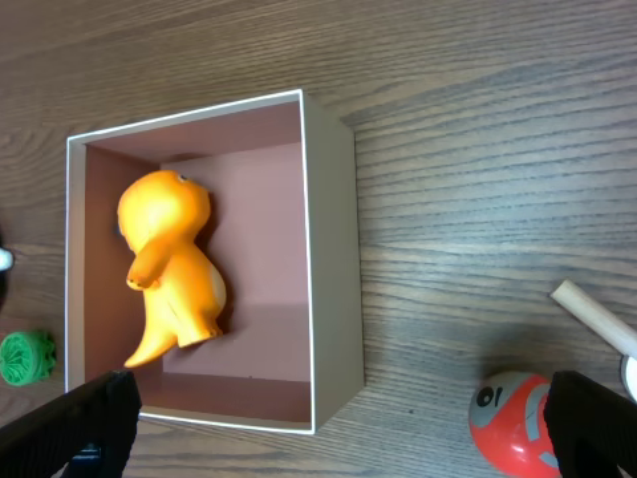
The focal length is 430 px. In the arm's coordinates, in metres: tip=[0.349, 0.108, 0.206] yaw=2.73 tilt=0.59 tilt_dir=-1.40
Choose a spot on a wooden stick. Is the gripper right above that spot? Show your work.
Wooden stick: pixel (573, 299)
Going straight down, the gripper lands at: (444, 304)
Gap right in the image ≈ 0.077 m
Gap up in the image ≈ 0.007 m
Image right, in the arm's axes = (cos(yaw), sin(yaw)) = (cos(2.73), sin(2.73)) = (-0.916, 0.400)
Image up, in the arm's axes = (-sin(yaw), cos(yaw)) = (-0.400, -0.916)
Move = gap right · image right + gap up · image up = 0.077 · (-0.916, 0.400) + 0.007 · (-0.400, -0.916) = (-0.073, 0.024) m
New position = tip + move = (0.349, 0.108) + (-0.073, 0.024) = (0.276, 0.132) m
Length of the move = √((-0.073)² + 0.024²) = 0.077 m
Lined up (within 0.02 m)? 0.077 ≥ 0.02, so no
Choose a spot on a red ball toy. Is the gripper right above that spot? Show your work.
Red ball toy: pixel (508, 398)
Going straight down, the gripper lands at: (444, 304)
Gap right in the image ≈ 0.039 m
Gap up in the image ≈ -0.045 m
Image right, in the arm's axes = (cos(yaw), sin(yaw)) = (cos(2.73), sin(2.73)) = (-0.916, 0.400)
Image up, in the arm's axes = (-sin(yaw), cos(yaw)) = (-0.400, -0.916)
Move = gap right · image right + gap up · image up = 0.039 · (-0.916, 0.400) + (-0.045) · (-0.400, -0.916) = (-0.018, 0.057) m
New position = tip + move = (0.349, 0.108) + (-0.018, 0.057) = (0.331, 0.165) m
Length of the move = √((-0.018)² + 0.057²) = 0.060 m
Lined up (within 0.02 m)? 0.060 ≥ 0.02, so no
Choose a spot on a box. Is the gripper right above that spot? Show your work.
Box: pixel (270, 377)
Going straight down, the gripper lands at: (444, 304)
Gap right in the image ≈ -0.135 m
Gap up in the image ≈ -0.063 m
Image right, in the arm's axes = (cos(yaw), sin(yaw)) = (cos(2.73), sin(2.73)) = (-0.916, 0.400)
Image up, in the arm's axes = (-sin(yaw), cos(yaw)) = (-0.400, -0.916)
Move = gap right · image right + gap up · image up = -0.135 · (-0.916, 0.400) + (-0.063) · (-0.400, -0.916) = (0.149, 0.004) m
New position = tip + move = (0.349, 0.108) + (0.149, 0.004) = (0.498, 0.112) m
Length of the move = √(0.149² + 0.004²) = 0.149 m
Lined up (within 0.02 m)? 0.149 ≥ 0.02, so no
